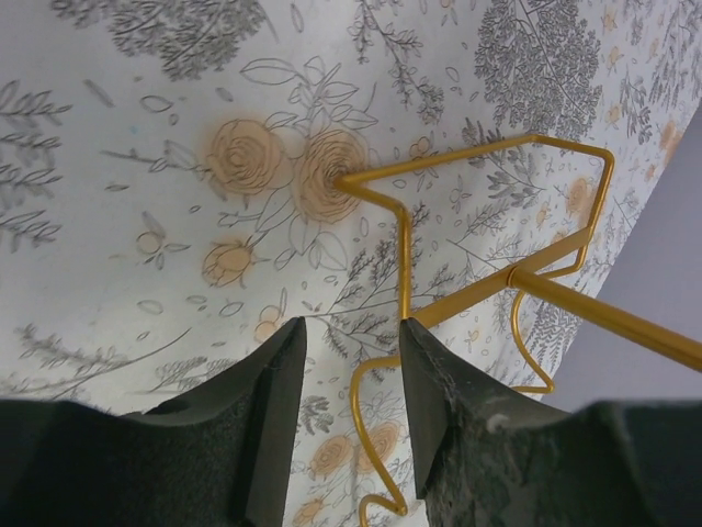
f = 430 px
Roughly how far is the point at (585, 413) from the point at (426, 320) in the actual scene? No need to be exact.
6 inches
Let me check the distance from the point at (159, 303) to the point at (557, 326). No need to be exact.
15 inches
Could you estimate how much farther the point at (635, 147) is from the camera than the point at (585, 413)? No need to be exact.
13 inches
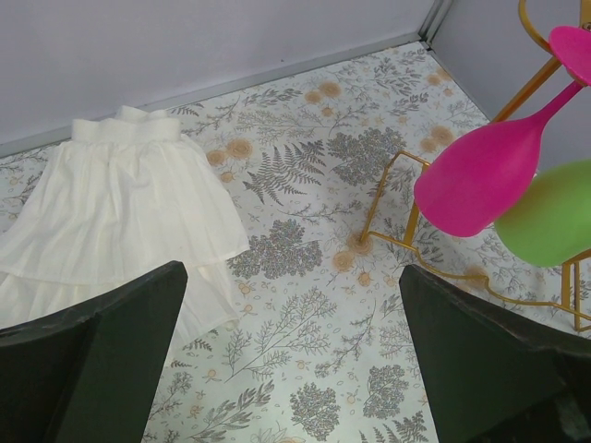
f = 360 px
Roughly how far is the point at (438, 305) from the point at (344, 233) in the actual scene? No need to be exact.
17 inches
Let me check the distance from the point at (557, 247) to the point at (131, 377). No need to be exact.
14 inches
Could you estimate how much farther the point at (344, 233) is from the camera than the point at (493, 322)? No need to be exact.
17 inches
